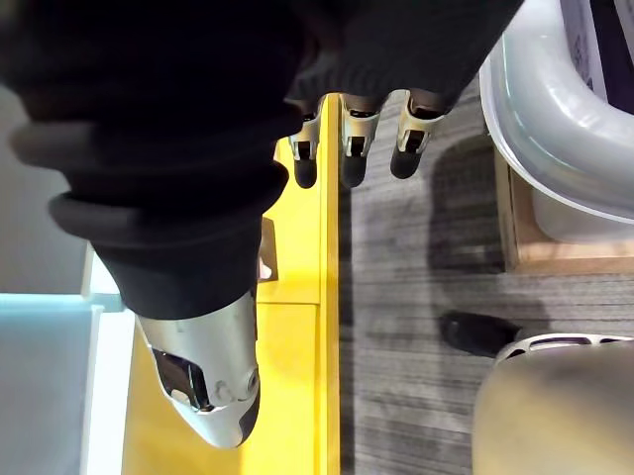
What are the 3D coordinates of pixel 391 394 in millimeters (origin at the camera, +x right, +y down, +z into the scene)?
(158, 281, 575)

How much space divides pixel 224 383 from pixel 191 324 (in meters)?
0.020

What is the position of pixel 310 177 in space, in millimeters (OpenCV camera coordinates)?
(1, -43, 183)

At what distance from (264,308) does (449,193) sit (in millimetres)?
413

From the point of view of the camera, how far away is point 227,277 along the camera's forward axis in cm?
6.2

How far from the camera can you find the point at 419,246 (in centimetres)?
59.6

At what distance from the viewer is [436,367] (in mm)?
546

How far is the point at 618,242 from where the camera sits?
0.314 meters

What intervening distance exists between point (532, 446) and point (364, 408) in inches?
21.24

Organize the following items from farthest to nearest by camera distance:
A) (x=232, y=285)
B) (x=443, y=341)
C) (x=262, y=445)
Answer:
1. (x=443, y=341)
2. (x=262, y=445)
3. (x=232, y=285)

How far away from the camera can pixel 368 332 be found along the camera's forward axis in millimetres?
616

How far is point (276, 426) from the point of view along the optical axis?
0.436 meters

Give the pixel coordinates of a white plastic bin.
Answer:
[555, 119]

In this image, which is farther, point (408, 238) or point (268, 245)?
point (408, 238)

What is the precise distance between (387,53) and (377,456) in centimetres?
67.7

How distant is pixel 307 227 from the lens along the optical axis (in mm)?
472

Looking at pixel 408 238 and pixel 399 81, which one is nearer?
pixel 399 81

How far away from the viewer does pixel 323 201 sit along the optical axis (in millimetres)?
479
